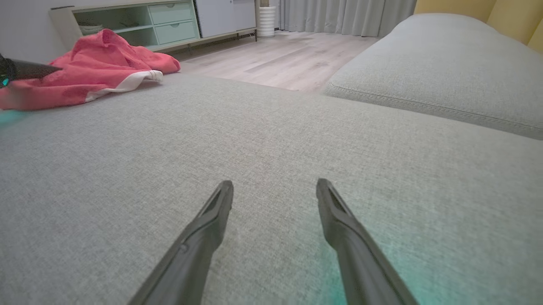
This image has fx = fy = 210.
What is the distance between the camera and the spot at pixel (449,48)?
53.3 centimetres
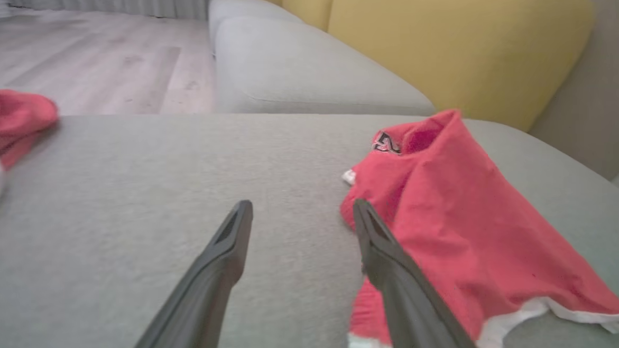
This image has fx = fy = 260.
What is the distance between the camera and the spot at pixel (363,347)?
12.1 centimetres
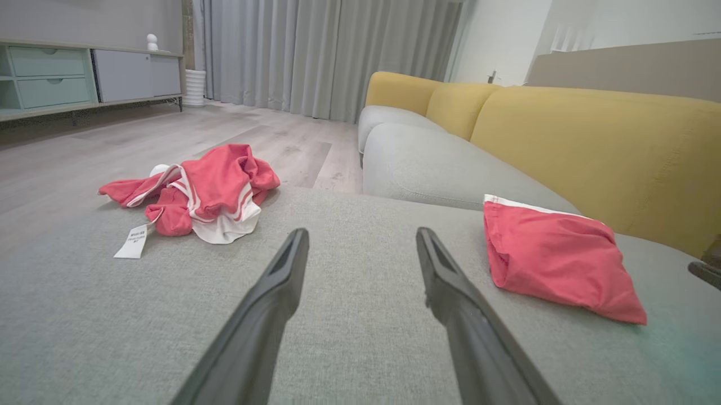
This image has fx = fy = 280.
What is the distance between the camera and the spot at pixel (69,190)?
103.3 centimetres
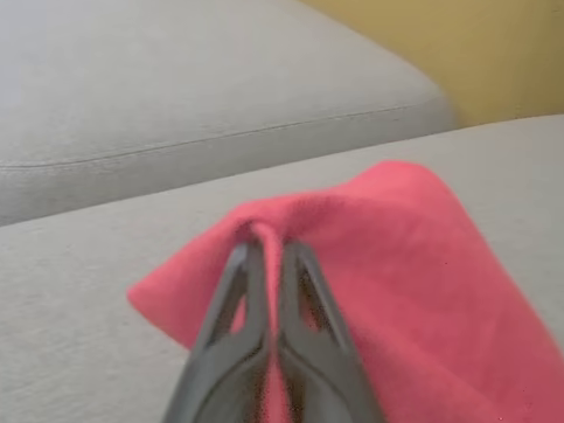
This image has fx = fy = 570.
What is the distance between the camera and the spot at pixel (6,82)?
56.3 centimetres
